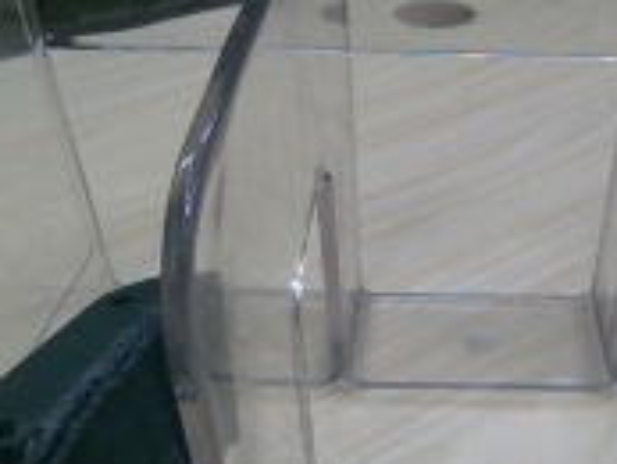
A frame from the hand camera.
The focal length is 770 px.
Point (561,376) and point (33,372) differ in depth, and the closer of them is point (33,372).
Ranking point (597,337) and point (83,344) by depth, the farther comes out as point (597,337).
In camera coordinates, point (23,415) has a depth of 6.8 cm.
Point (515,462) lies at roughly 19.5 cm from the camera.
